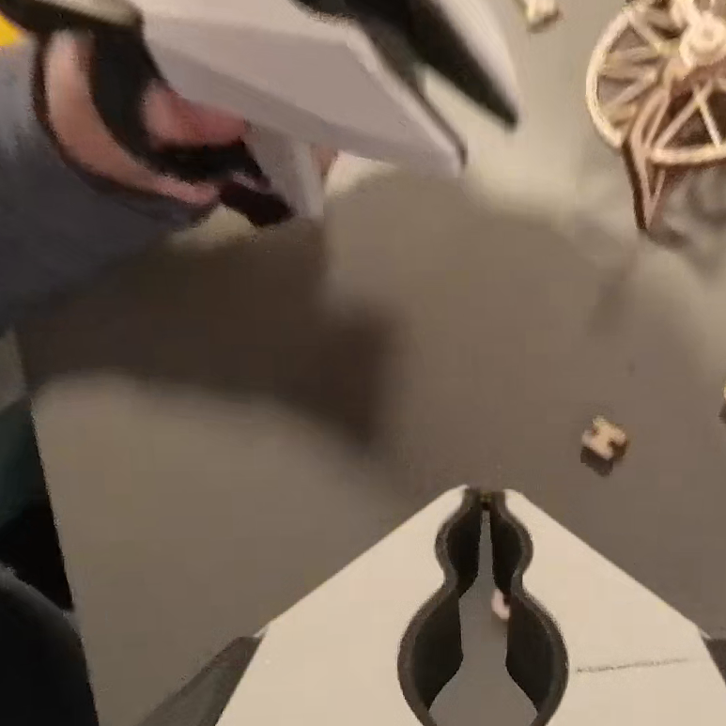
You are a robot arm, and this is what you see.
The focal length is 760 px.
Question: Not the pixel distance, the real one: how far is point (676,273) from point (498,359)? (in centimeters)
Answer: 5.2 centimeters

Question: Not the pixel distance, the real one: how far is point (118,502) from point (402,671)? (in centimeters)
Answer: 21.8 centimeters

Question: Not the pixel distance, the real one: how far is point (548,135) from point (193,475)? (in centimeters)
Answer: 15.8 centimeters

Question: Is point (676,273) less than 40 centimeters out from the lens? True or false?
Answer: True

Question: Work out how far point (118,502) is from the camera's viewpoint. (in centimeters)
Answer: 28.3 centimeters

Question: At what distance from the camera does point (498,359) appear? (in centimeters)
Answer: 21.8 centimeters

